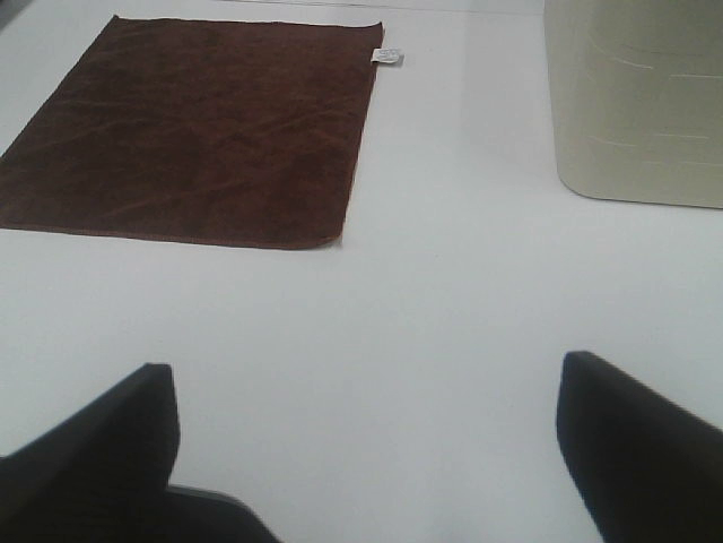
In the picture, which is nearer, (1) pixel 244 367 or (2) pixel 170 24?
(1) pixel 244 367

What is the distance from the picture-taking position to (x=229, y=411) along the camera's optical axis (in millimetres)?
370

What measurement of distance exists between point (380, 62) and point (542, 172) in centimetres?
22.3

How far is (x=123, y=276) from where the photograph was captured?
441mm

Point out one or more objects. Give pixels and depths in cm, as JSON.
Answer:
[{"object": "towel", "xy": [192, 125], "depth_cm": 54.8}]

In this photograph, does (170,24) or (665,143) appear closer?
(665,143)

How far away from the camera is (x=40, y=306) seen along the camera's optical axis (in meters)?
0.43

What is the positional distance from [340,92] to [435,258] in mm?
231

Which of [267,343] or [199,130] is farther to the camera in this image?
[199,130]

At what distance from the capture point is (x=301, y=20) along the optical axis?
667 mm

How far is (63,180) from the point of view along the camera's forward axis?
508mm

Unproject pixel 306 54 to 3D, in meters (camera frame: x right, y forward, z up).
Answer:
(-0.061, 0.623, 0.216)

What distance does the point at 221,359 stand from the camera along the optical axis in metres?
0.39

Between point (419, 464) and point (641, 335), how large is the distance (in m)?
0.18

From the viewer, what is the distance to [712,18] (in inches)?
13.54

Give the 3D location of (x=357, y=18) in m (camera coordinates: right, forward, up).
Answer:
(-0.005, 0.667, 0.274)

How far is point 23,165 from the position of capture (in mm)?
521

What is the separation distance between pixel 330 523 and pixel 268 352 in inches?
4.72
